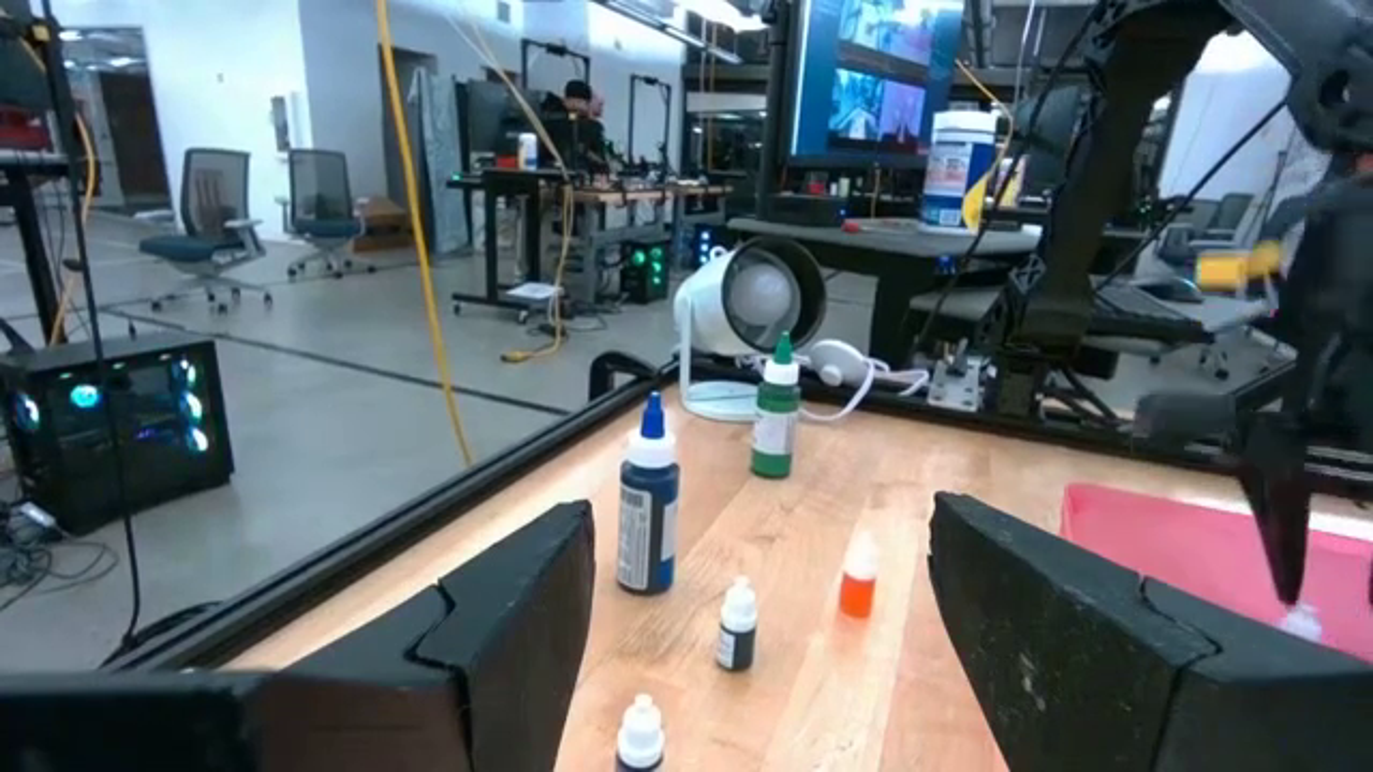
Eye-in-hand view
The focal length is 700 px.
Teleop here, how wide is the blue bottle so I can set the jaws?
3.2 cm.
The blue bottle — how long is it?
11.6 cm.
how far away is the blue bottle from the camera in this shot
38.5 cm.
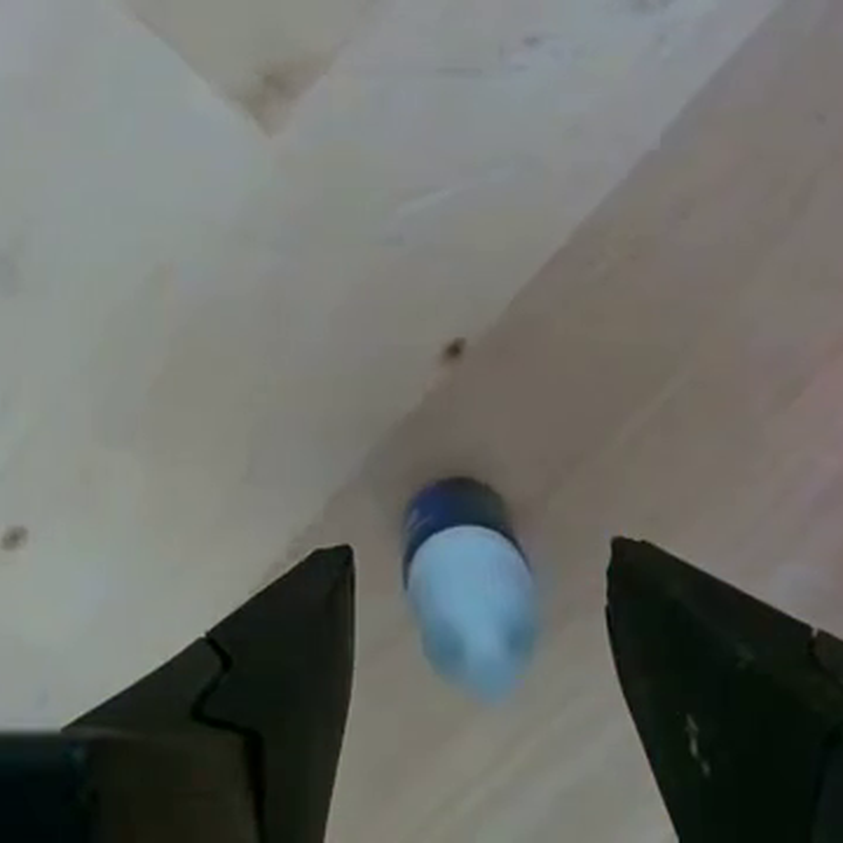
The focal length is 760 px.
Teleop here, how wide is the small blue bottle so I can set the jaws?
1.7 cm.
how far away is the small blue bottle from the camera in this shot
9.7 cm.
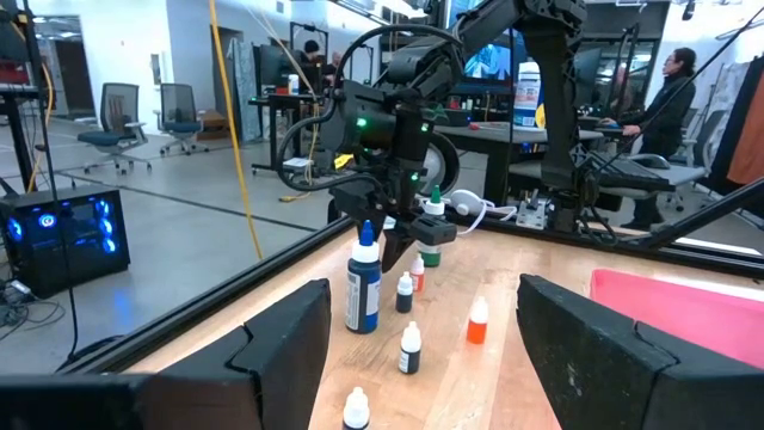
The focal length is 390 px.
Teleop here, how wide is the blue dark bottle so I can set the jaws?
3.2 cm.
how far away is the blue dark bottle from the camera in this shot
38.4 cm.
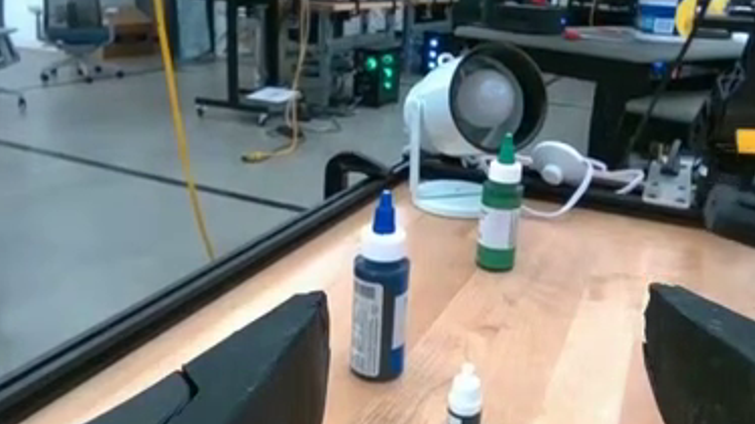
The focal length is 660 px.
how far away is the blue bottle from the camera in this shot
38.4 cm.
